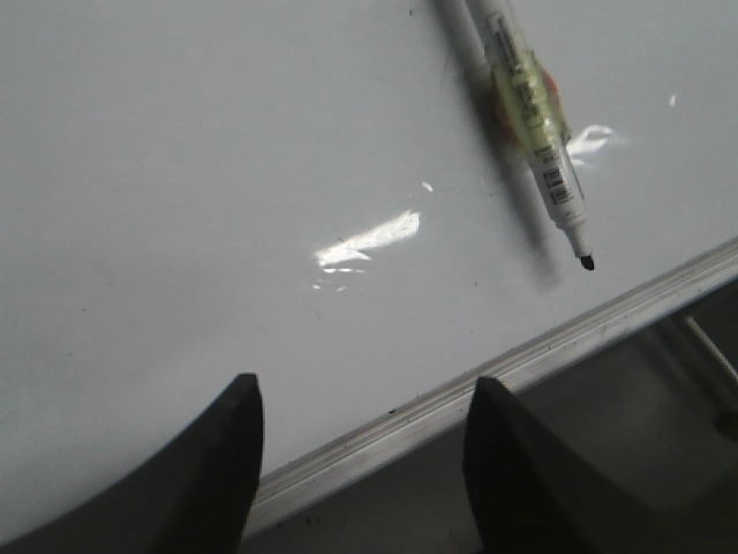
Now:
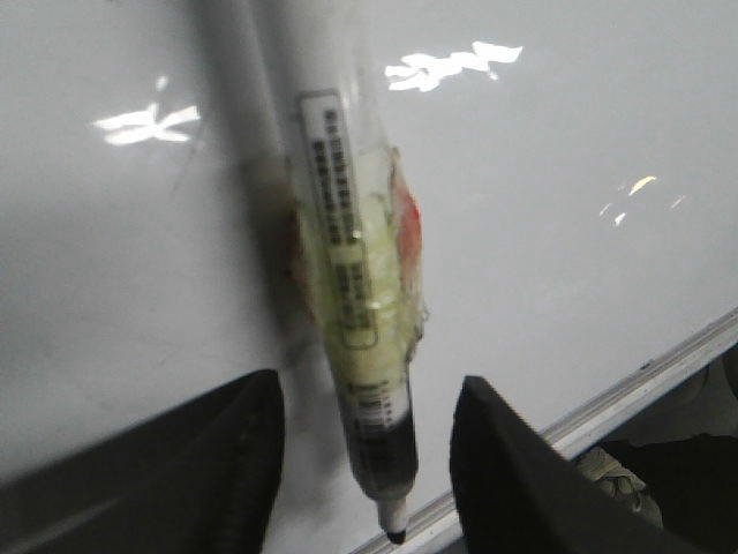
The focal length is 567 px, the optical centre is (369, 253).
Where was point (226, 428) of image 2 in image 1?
on the gripper
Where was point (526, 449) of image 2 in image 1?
on the gripper
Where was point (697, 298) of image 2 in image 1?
out of view
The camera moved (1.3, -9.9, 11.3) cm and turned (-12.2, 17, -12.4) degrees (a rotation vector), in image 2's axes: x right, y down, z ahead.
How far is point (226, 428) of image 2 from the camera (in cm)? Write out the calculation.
Match in image 1: it moves with the camera, so can't triangulate
Depth by eye ~ 8.8 cm
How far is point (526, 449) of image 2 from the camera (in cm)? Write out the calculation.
Match in image 1: it moves with the camera, so can't triangulate
Depth by eye ~ 8.6 cm
